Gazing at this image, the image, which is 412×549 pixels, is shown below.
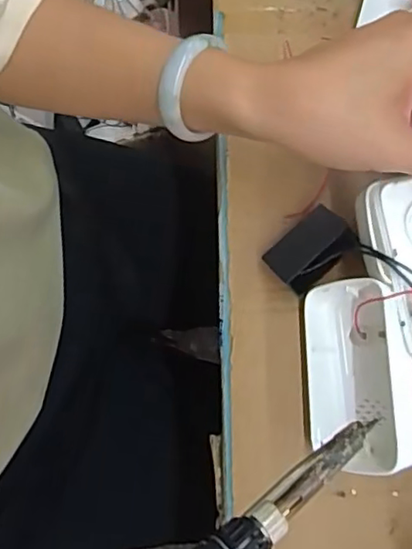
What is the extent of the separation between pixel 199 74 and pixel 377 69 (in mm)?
87

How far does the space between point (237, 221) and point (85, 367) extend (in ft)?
0.674

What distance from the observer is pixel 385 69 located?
0.849ft

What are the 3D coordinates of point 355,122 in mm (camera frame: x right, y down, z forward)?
(67, -70, 261)

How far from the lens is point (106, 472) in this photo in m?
0.458

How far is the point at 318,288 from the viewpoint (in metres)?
0.344

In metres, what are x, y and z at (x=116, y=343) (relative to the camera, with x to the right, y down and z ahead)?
(-0.075, 0.054, 0.512)

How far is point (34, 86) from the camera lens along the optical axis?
1.135ft

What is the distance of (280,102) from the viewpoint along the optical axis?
268 millimetres

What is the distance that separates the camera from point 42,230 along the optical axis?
0.368 meters

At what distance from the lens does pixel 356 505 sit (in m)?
0.343

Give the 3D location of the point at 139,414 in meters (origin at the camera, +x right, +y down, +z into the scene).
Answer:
(-0.052, 0.106, 0.488)

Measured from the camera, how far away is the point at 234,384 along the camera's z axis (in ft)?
1.161

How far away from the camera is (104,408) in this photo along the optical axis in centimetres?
48.6
